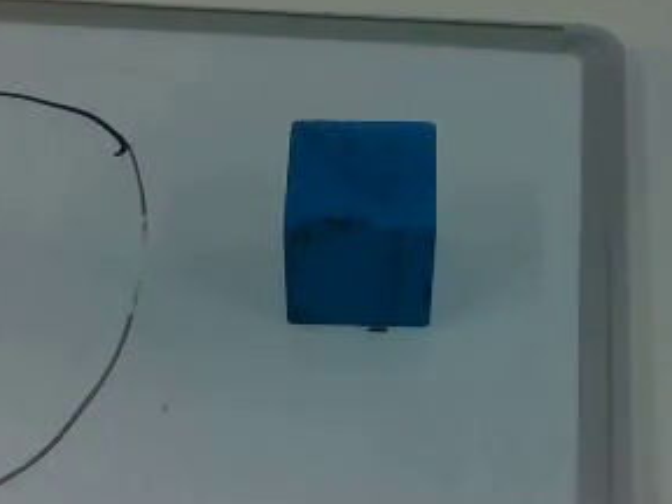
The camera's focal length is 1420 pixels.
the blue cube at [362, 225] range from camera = 45.3 cm.
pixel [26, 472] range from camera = 45.5 cm.
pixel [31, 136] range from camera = 56.4 cm.
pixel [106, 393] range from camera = 47.6 cm.
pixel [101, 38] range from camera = 60.4 cm.
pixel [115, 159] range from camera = 55.3 cm.
